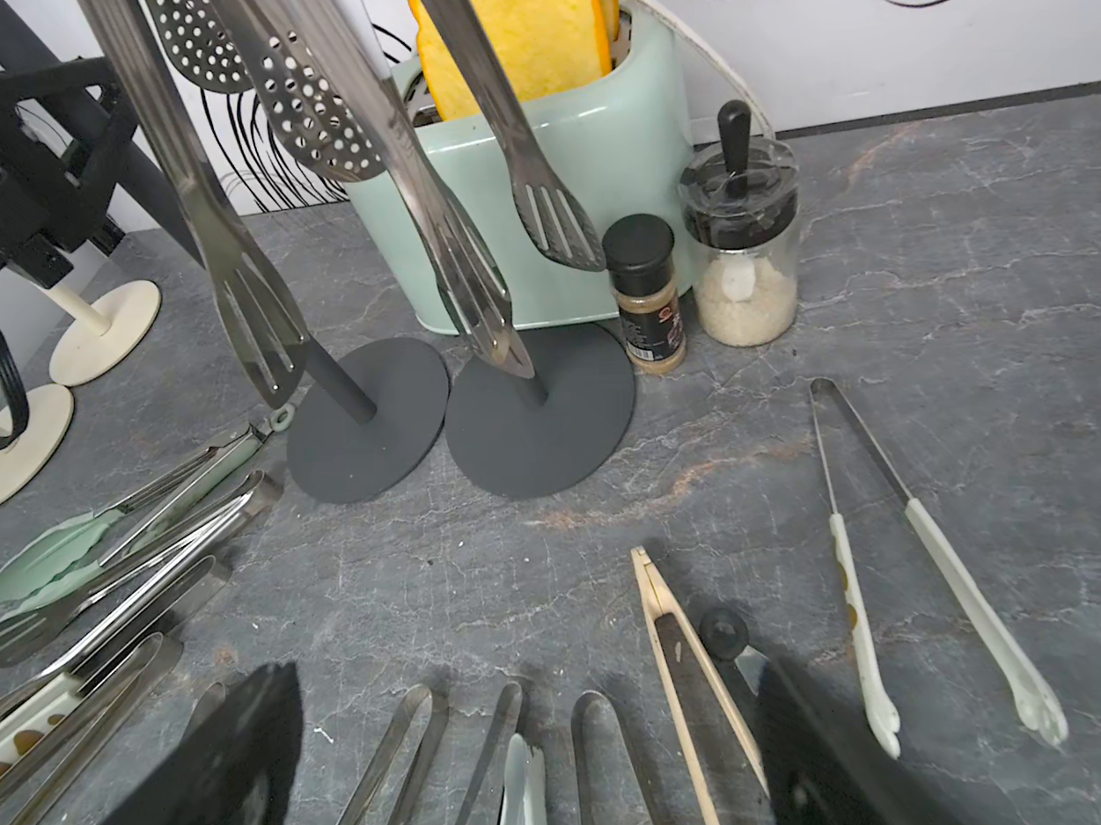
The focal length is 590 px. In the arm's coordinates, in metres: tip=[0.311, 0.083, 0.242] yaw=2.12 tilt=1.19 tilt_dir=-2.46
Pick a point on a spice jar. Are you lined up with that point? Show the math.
Spice jar: at (640, 237)
Spot straight below the gripper: (693, 822)
Gap right in the image ≈ 0.025 m, after correcting for the viewing angle (in raw pixels, the point is left of the landing spot)
Gap up in the image ≈ 0.238 m
Image right, in the arm's axes = (cos(yaw), sin(yaw)) = (cos(2.12), sin(2.12)) = (-0.522, 0.853)
Image up, in the arm's axes = (-sin(yaw), cos(yaw)) = (-0.853, -0.522)
Move = gap right × image right + gap up × image up = 0.025 × (-0.522, 0.853) + 0.238 × (-0.853, -0.522) = (-0.216, -0.103) m
New position = tip + move = (0.311, 0.083) + (-0.216, -0.103) = (0.095, -0.020) m
Length of the move = √((-0.216)² + (-0.103)²) = 0.239 m
Lined up (within 0.02 m)? 0.239 ≥ 0.02, so no
